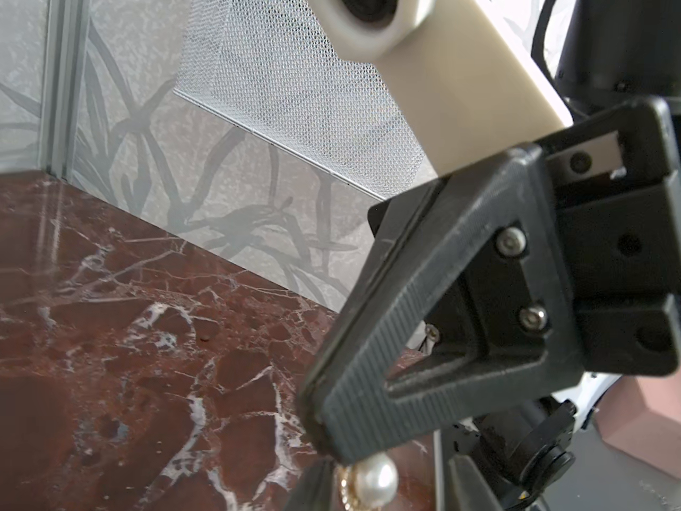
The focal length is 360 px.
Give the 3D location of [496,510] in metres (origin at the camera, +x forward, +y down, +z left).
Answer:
(0.068, 0.049, -0.032)

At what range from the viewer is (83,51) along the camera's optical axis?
2.167 feet

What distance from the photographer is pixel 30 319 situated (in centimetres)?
39.2

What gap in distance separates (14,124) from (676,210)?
83.9cm

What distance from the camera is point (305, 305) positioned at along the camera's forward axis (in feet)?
1.989

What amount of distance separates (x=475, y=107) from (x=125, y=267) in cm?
53.1

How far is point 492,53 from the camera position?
0.099 meters

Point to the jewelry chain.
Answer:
(375, 483)

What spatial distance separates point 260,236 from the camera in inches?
27.41

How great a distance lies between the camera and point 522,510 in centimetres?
33.5

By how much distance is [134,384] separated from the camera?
367 mm

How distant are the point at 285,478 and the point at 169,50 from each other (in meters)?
0.629

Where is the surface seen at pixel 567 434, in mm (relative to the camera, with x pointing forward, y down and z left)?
(300, 156, -212)

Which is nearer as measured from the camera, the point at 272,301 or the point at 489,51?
the point at 489,51

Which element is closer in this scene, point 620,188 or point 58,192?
point 620,188

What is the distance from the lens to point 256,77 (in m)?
0.601

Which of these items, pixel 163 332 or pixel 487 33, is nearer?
pixel 487 33

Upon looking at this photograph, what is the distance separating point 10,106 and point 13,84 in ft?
0.101
